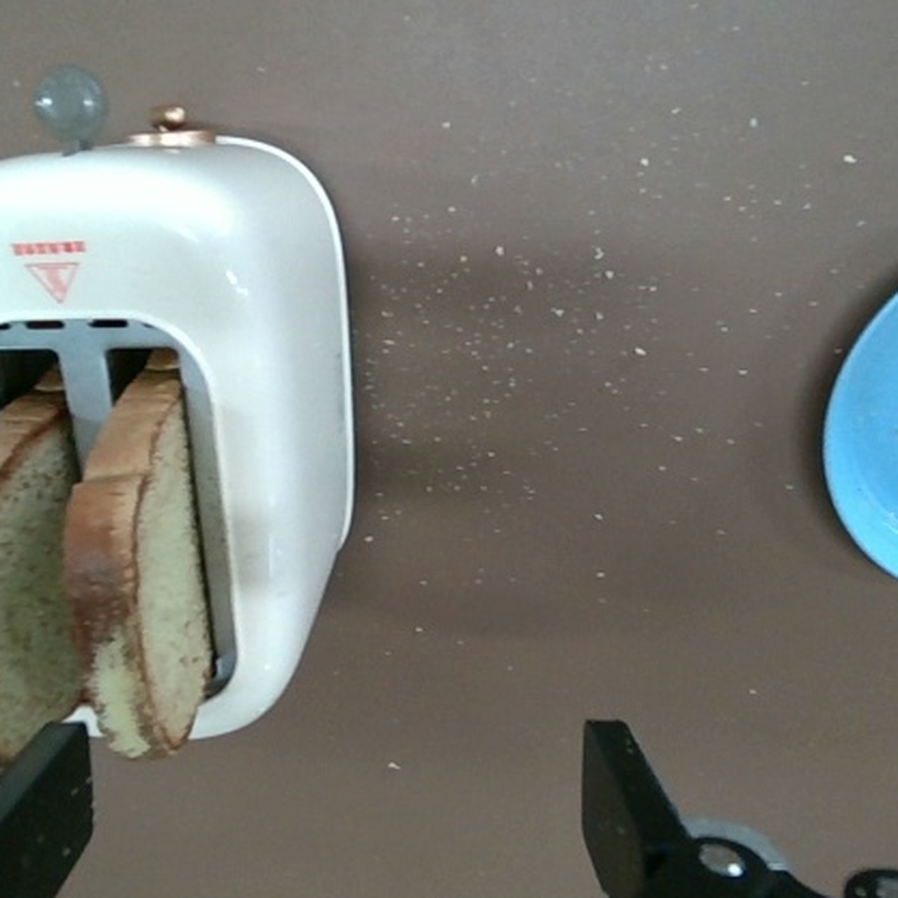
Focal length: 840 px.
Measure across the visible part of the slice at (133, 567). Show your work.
Physical size ~ 10.6 cm
Edge pixels: (115, 406), (156, 755)
Size in pixels = sqrt((156 - 115)**2 + (755 - 406)**2) = 351 px
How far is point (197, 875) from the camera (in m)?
0.564
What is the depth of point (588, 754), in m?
0.144
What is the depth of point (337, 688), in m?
0.502
